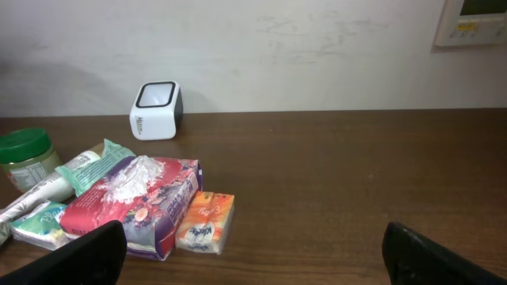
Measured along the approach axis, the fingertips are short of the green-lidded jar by 0.25 m.
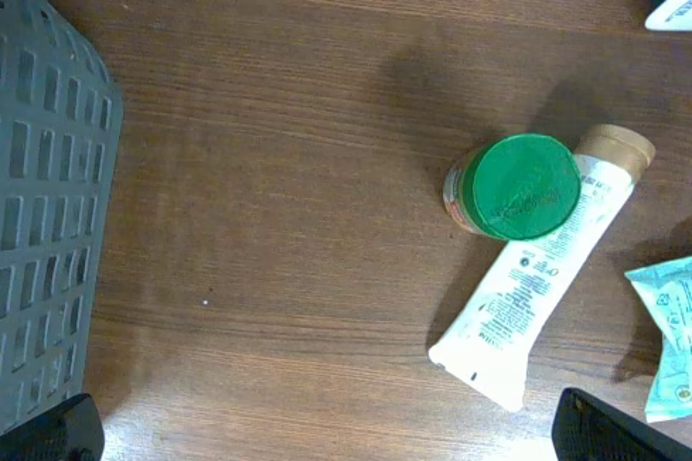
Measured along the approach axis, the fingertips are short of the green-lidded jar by 0.20 m.
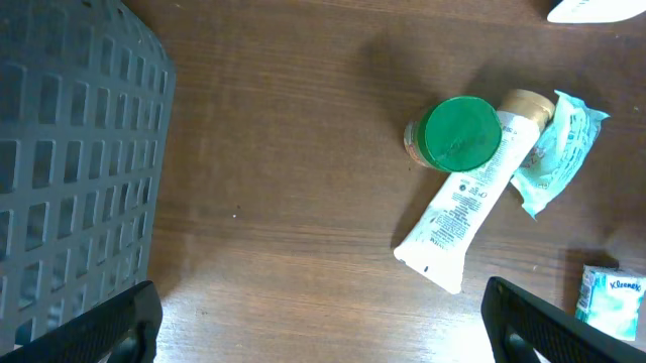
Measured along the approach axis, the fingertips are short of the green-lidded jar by 0.20 m.
